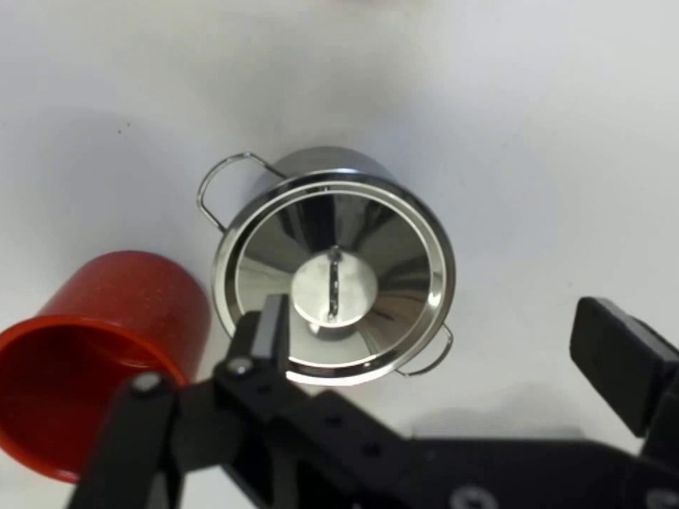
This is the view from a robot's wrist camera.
the red cup at x=133, y=305 or the spot at pixel x=601, y=392 in front: The spot at pixel x=601, y=392.
silver lid pixel: x=402, y=248
larger camera distance the spot at pixel x=274, y=244 or the spot at pixel x=600, y=102: The spot at pixel x=600, y=102.
the spot at pixel x=561, y=309 distance from viewpoint: 0.30 metres.
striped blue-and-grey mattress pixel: No striped blue-and-grey mattress in this image.
